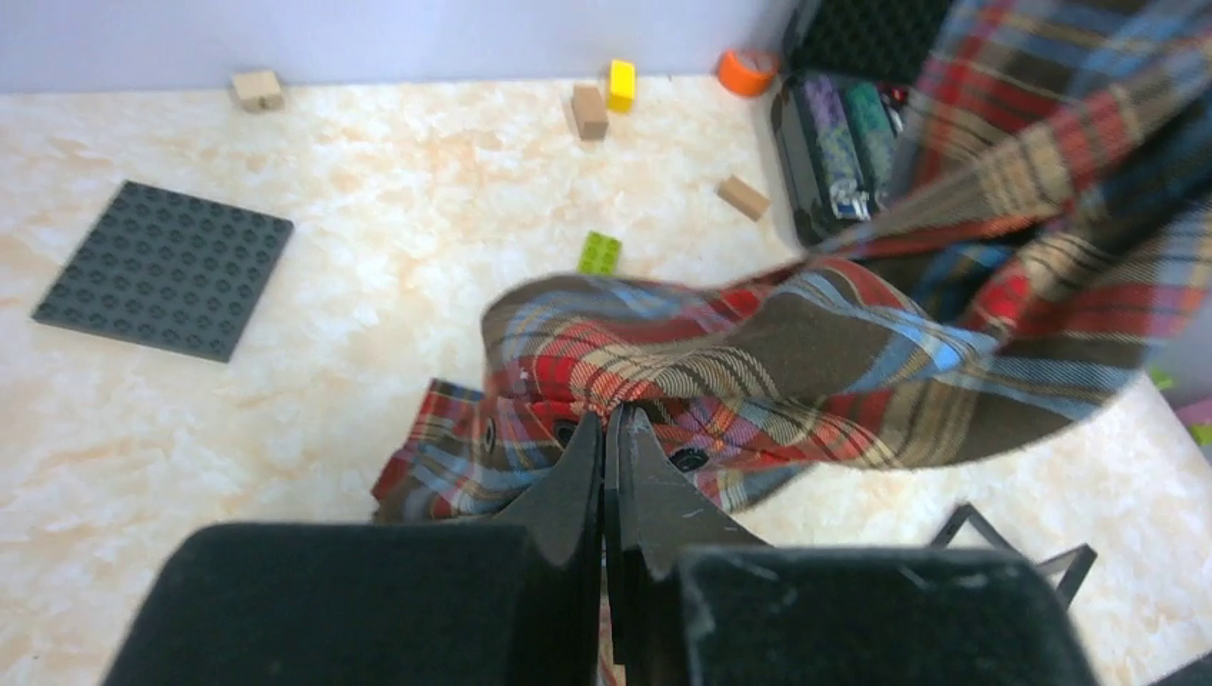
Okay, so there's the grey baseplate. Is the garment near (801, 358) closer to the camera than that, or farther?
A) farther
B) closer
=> B) closer
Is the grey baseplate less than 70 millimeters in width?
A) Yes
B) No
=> B) No
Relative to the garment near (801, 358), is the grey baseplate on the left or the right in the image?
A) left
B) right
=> A) left
